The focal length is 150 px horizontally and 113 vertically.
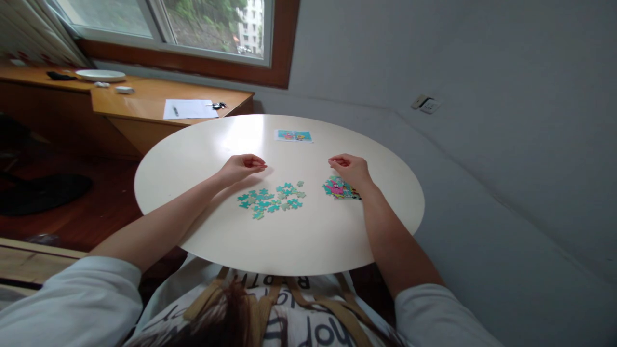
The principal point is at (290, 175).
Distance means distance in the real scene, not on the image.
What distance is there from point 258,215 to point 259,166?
0.148m

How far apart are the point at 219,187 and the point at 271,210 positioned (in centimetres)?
11.9

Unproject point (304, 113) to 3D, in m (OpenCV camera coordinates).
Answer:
(0.111, -0.653, 1.222)

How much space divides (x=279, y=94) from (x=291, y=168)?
1089 millimetres

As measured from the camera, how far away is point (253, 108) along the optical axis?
1.194 m

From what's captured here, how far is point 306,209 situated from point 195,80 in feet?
4.854

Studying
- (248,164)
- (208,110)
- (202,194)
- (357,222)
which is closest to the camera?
(202,194)

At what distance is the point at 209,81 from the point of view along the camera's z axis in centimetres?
114.4

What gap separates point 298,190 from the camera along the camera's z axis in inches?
14.62

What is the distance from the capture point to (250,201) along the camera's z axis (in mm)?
328

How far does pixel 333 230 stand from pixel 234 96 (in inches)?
45.34

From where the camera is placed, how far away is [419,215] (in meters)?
0.359

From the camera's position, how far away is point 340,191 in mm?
385

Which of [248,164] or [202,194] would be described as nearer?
[202,194]

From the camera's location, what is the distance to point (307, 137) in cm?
59.5

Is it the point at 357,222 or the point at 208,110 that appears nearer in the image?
the point at 357,222

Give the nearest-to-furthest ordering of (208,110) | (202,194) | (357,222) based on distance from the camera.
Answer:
1. (202,194)
2. (357,222)
3. (208,110)

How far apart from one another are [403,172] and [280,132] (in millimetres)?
459

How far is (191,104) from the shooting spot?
0.768 meters

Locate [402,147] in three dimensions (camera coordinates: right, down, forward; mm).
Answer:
(739, -243, 1012)

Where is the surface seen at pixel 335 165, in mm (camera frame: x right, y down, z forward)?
(102, -28, 348)

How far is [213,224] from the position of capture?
0.908 feet

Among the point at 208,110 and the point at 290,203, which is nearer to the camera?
the point at 290,203
